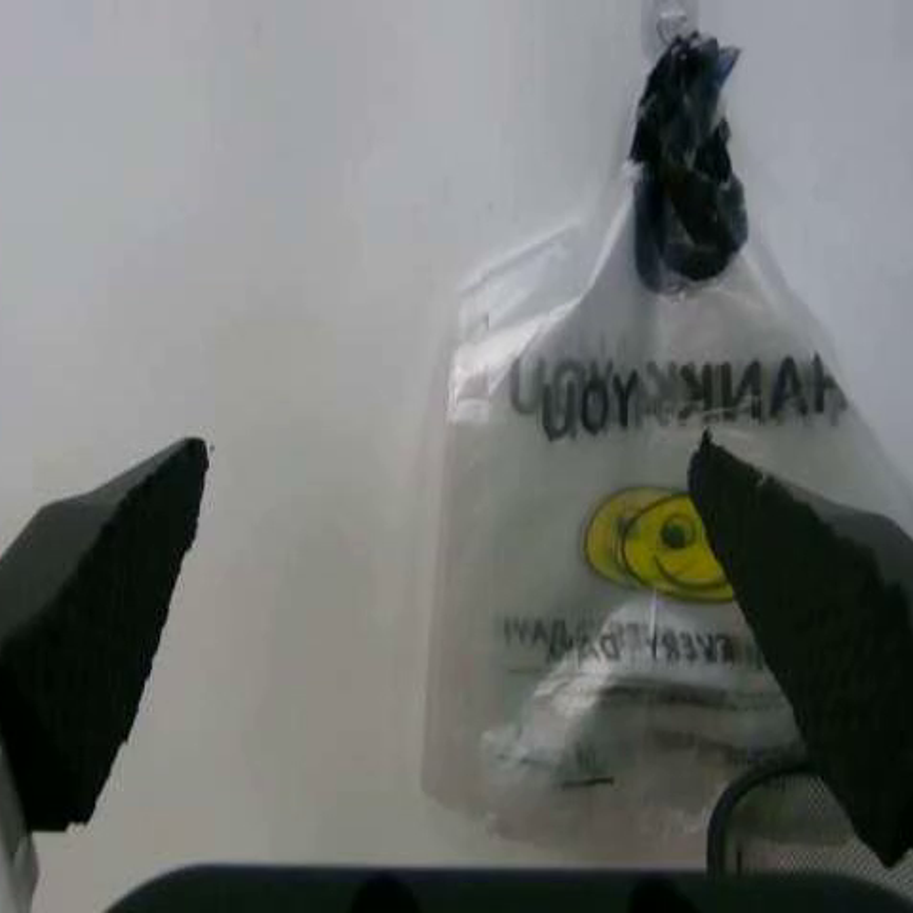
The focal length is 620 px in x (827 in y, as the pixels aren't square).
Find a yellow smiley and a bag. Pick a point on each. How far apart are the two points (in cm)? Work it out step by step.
Yellow smiley: pixel (645, 541), depth ~ 44.9 cm
Bag: pixel (602, 689), depth ~ 44.9 cm
Difference in the image plane ~ 8.8 cm
Depth difference = 44.9 - 44.9 = 0.0 cm
Distance = sqrt(difference in the image plane**2 + depth difference**2) = sqrt(8.8**2 + 0.0**2) = 8.8 cm
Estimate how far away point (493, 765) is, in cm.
46.2
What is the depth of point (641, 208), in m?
0.423
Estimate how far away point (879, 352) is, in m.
0.483
